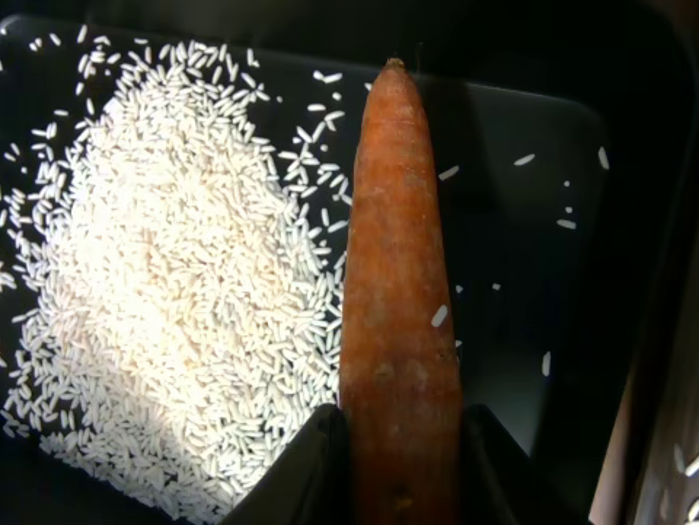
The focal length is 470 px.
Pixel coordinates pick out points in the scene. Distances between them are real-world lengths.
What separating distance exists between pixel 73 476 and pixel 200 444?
5.9cm

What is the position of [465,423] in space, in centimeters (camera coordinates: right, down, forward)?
(2.0, 2.7, 7.8)

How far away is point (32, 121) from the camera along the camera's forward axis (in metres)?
0.206

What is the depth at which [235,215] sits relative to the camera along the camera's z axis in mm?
169

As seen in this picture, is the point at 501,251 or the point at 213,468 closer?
the point at 501,251

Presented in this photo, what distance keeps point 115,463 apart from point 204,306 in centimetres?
7.0

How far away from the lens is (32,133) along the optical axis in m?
0.206

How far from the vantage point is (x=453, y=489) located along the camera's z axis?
0.073 m

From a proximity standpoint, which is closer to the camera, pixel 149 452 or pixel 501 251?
pixel 501 251

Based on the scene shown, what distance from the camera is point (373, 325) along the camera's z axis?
3.37 inches

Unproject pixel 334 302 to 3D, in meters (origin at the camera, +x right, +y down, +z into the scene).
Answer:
(-0.004, 0.013, 0.154)

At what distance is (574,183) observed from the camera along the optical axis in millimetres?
130

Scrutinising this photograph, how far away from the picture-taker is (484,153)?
0.139 metres

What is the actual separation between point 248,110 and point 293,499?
139 mm

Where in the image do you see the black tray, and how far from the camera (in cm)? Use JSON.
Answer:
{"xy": [524, 308], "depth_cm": 13.3}

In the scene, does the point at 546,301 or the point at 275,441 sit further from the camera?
the point at 275,441

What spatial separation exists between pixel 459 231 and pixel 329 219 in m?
0.042

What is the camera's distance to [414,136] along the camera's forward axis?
107 mm
